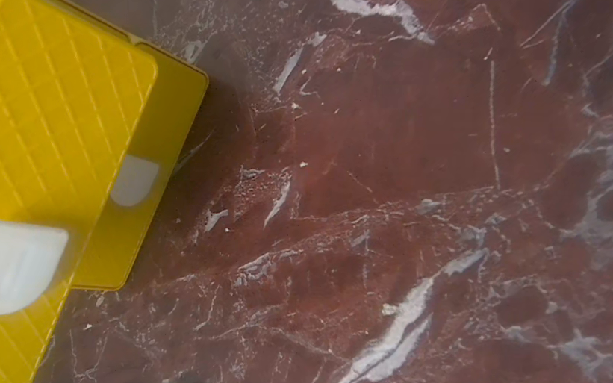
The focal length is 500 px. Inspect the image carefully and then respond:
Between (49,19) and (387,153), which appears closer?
(49,19)

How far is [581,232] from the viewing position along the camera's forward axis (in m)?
0.237

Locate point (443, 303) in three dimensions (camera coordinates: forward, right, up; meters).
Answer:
(0.264, 0.065, -0.052)

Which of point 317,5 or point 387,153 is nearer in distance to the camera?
point 387,153

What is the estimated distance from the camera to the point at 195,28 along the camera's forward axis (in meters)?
0.427

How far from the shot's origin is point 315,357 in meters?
0.299

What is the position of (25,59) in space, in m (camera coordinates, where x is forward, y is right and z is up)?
(0.158, -0.096, 0.042)

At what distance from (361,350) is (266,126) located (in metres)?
0.154

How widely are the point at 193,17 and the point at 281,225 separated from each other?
0.686ft

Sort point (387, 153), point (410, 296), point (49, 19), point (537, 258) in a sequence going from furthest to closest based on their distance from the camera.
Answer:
1. point (387, 153)
2. point (410, 296)
3. point (537, 258)
4. point (49, 19)

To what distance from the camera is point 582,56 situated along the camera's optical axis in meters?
0.250

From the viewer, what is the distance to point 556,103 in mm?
252

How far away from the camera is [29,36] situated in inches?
6.14

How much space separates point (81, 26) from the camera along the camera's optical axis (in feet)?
0.553

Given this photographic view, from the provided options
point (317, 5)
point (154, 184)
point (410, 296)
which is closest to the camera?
point (410, 296)

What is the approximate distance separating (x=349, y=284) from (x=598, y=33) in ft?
0.531

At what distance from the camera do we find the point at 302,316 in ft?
1.015

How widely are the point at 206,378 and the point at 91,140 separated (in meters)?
0.211

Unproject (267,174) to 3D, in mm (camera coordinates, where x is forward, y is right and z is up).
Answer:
(347, -30, 11)

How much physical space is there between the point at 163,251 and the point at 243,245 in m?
0.087

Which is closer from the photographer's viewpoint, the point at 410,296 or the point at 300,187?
the point at 410,296

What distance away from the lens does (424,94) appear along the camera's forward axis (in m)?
0.291

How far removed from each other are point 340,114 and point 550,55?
0.372 feet
